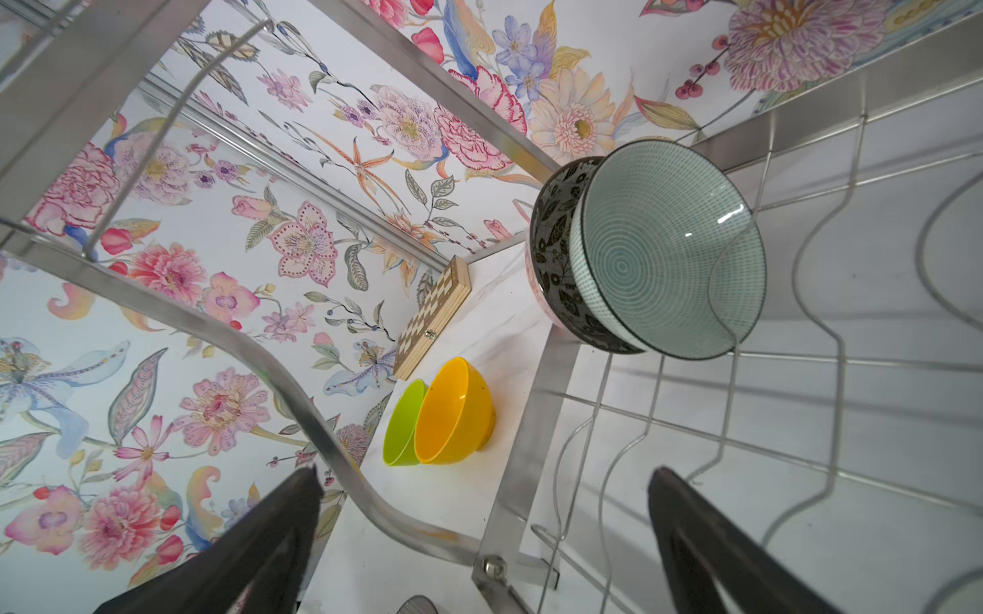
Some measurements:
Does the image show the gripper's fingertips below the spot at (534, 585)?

No.

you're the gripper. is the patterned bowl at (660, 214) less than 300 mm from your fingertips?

Yes.

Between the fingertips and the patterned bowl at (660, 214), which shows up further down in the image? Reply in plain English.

In the image, the fingertips appear further down.

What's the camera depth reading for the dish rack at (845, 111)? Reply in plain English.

The dish rack sits about 169 mm away.

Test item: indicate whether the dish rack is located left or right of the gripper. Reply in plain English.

Right, as far as I can tell.

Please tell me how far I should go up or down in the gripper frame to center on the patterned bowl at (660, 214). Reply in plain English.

Go 33 mm up.

